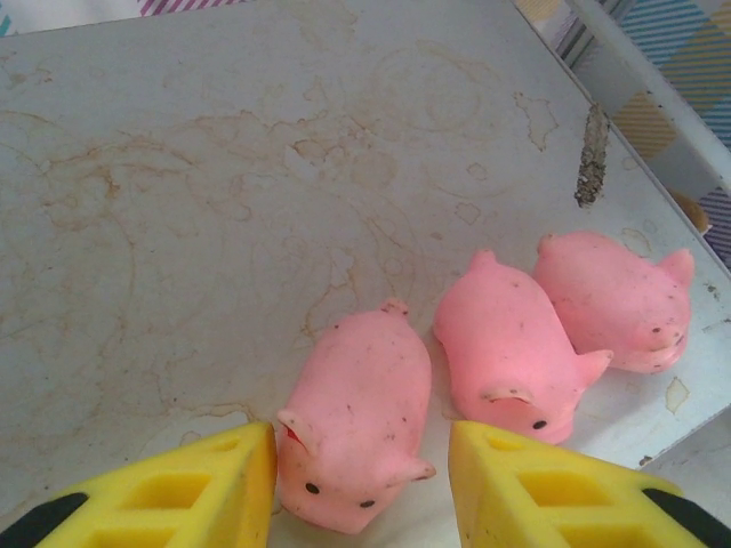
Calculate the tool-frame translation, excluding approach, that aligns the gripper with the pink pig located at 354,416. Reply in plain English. Correction is 0.002 metres left and 0.009 metres up.
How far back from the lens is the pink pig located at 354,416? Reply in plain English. It's roughly 0.087 metres from the lens.
